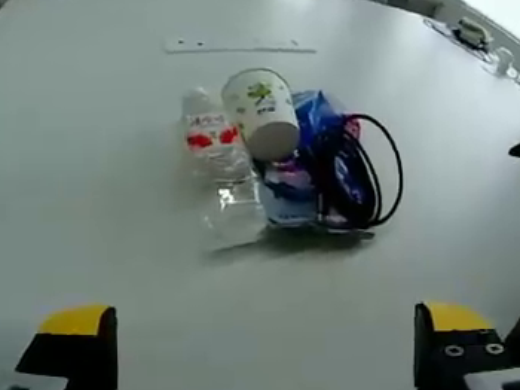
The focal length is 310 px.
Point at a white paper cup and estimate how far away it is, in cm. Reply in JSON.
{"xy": [263, 112], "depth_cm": 27.9}
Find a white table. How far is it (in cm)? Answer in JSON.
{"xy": [78, 115], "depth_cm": 32.6}
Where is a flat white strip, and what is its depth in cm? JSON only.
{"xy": [238, 46], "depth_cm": 53.1}
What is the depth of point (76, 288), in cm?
19.5
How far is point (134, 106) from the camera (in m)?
0.356
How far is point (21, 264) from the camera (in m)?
0.191
